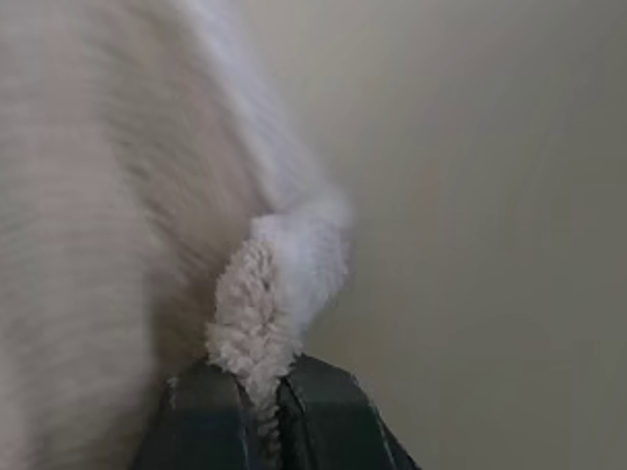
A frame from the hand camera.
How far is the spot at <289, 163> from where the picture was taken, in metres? 0.108 metres
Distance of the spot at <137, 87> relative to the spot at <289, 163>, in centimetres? 2.2 centimetres
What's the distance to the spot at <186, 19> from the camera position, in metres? 0.110 metres
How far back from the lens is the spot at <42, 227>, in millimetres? 89 millimetres
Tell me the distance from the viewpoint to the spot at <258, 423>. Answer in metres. 0.079 metres
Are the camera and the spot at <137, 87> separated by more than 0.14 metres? no
